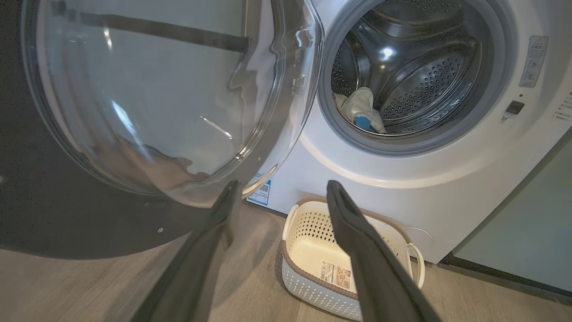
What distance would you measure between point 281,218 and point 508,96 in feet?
1.98

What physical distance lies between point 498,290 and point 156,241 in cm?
88.1

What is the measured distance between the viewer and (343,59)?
703mm

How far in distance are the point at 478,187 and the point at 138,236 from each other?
24.03 inches

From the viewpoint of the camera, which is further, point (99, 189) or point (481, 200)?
point (481, 200)

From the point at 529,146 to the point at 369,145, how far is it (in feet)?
0.92

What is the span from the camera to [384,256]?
62 millimetres

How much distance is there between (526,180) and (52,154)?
0.70 metres

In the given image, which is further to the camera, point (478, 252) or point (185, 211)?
point (478, 252)

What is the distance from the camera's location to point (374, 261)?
63 mm

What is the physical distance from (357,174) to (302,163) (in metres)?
0.14

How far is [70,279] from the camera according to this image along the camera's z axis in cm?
48.2

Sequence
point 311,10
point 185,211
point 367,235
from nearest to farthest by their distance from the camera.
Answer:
point 367,235, point 185,211, point 311,10

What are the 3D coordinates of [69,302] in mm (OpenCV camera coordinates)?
(-471, 321, 444)

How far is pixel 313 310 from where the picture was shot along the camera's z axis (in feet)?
1.60

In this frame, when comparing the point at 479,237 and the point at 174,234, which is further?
the point at 479,237

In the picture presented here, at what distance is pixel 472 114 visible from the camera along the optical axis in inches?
15.42

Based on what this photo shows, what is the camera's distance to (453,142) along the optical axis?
43.1 centimetres

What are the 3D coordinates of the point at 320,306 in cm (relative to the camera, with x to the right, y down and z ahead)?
(7.6, 32.3, 46.2)

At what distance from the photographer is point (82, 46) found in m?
0.14

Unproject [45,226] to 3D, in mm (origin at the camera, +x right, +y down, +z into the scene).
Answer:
(-200, 58, 171)

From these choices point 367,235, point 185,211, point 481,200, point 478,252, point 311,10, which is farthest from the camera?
point 478,252

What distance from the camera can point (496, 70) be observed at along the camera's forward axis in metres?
0.34
